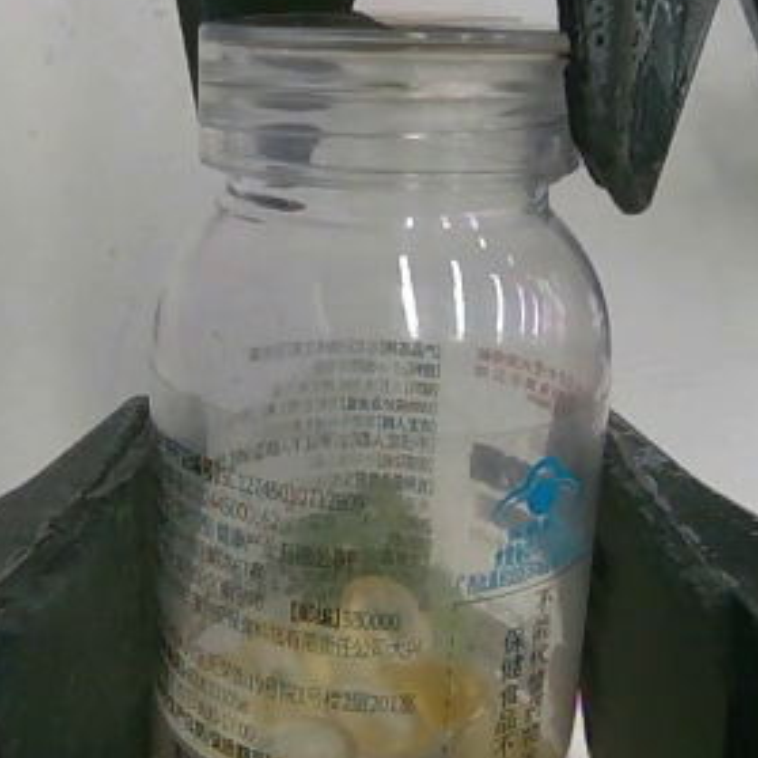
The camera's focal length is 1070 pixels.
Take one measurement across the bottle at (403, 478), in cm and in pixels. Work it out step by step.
Real size ≈ 4.5 cm
Endpoints: (158, 478), (596, 478)
Apparent size = 596 - 158 = 438 px
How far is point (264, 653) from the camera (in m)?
0.102
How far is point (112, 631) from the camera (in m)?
0.104
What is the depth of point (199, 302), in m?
0.104
